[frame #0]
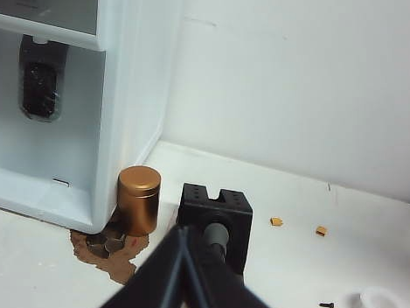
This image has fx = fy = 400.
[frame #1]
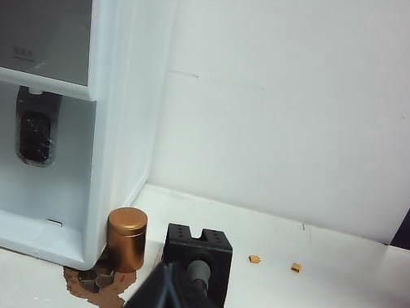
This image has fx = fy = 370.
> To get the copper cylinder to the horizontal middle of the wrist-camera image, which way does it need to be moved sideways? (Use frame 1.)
right
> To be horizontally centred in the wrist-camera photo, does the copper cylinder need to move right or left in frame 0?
right
